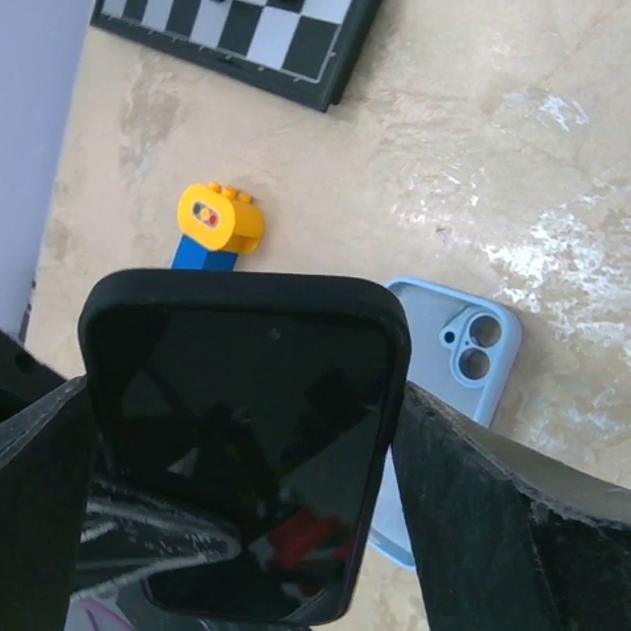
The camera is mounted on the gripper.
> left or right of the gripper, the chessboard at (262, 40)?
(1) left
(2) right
2
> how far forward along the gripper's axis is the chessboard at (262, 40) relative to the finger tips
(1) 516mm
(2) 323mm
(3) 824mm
2
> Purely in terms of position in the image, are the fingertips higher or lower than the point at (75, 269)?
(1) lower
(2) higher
1
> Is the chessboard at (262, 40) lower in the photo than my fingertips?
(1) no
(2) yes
1
